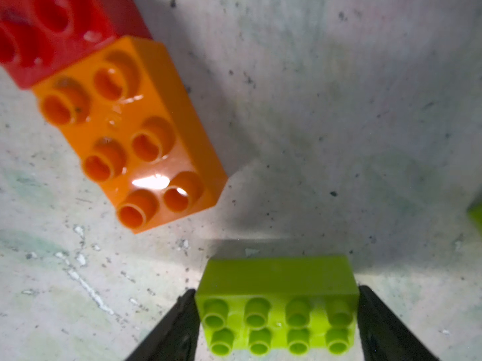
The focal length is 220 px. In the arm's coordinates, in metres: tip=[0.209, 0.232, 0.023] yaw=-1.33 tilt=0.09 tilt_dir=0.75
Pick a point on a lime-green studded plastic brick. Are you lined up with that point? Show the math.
Lime-green studded plastic brick: pixel (279, 294)
Spot straight below the gripper: (273, 296)
Offset right in the picture ≈ 0.002 m
Offset up in the picture ≈ 0.009 m
Picture right, in the arm's axes = (cos(yaw), sin(yaw)) = (cos(-1.33), sin(-1.33)) = (0.238, -0.971)
Picture up, in the arm's axes = (-sin(yaw), cos(yaw)) = (0.971, 0.238)
Move = offset right · picture right + offset up · picture up = 0.002 · (0.238, -0.971) + 0.009 · (0.971, 0.238) = (0.009, 0.000) m
Goal = tip + move = (0.209, 0.232) + (0.009, 0.000) = (0.218, 0.232) m
Length of the move = √(0.009² + 0.000²) = 0.009 m
Lined up (within 0.02 m)? 0.009 < 0.02, so yes
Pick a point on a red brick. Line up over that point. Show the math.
Red brick: pixel (37, 15)
Spot straight below the gripper: (273, 296)
Offset right in the picture ≈ -0.054 m
Offset up in the picture ≈ 0.094 m
Picture right, in the arm's axes = (cos(yaw), sin(yaw)) = (cos(-1.33), sin(-1.33)) = (0.238, -0.971)
Picture up, in the arm's axes = (-sin(yaw), cos(yaw)) = (0.971, 0.238)
Move = offset right · picture right + offset up · picture up = -0.054 · (0.238, -0.971) + 0.094 · (0.971, 0.238) = (0.078, 0.075) m
Goal = tip + move = (0.209, 0.232) + (0.078, 0.075) = (0.287, 0.307) m
Length of the move = √(0.078² + 0.075²) = 0.108 m
Lined up before the move (within 0.02 m)? 0.108 ≥ 0.02, so no
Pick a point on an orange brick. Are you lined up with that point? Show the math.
Orange brick: pixel (129, 136)
Spot straight below the gripper: (273, 296)
Offset right in the picture ≈ -0.041 m
Offset up in the picture ≈ 0.067 m
Picture right, in the arm's axes = (cos(yaw), sin(yaw)) = (cos(-1.33), sin(-1.33)) = (0.238, -0.971)
Picture up, in the arm's axes = (-sin(yaw), cos(yaw)) = (0.971, 0.238)
Move = offset right · picture right + offset up · picture up = -0.041 · (0.238, -0.971) + 0.067 · (0.971, 0.238) = (0.055, 0.056) m
Goal = tip + move = (0.209, 0.232) + (0.055, 0.056) = (0.264, 0.288) m
Length of the move = √(0.055² + 0.056²) = 0.078 m
Lined up (within 0.02 m)? 0.078 ≥ 0.02, so no
